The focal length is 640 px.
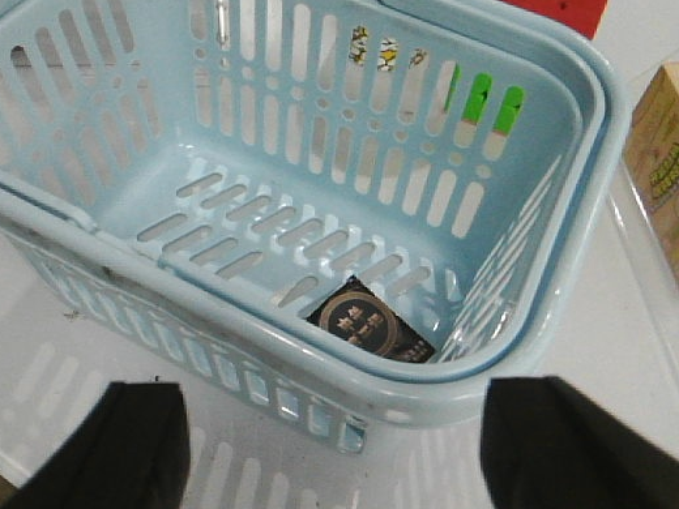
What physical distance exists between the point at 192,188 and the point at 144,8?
133mm

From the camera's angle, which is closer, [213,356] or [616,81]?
[616,81]

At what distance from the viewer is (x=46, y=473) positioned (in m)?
0.086

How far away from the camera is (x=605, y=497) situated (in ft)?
0.278

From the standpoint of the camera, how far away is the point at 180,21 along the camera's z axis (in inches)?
16.70

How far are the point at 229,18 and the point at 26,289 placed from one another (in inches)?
8.90

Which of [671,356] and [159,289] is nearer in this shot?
[159,289]

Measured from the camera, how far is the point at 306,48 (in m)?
0.411

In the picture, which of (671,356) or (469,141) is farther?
(671,356)

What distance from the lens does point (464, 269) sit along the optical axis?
1.499 ft

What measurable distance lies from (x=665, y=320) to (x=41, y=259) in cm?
40.9

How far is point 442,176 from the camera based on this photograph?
42.7 centimetres

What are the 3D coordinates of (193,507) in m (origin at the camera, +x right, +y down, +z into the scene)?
(-0.083, 0.144, 0.368)

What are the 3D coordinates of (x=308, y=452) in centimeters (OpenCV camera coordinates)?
(-1.9, 12.0, 39.0)

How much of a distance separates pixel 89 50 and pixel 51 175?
3.13 inches

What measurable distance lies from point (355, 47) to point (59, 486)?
0.343 m

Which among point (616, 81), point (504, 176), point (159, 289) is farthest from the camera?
point (504, 176)

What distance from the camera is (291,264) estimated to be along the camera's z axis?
0.454 metres

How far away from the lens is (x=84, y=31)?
0.375 metres

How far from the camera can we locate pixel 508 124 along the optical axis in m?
0.377

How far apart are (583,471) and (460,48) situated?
11.76 inches

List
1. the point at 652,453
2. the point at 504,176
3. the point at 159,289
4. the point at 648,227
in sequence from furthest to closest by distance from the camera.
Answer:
the point at 648,227
the point at 504,176
the point at 159,289
the point at 652,453

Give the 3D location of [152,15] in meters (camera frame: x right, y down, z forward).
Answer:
(-0.121, -0.154, 0.413)
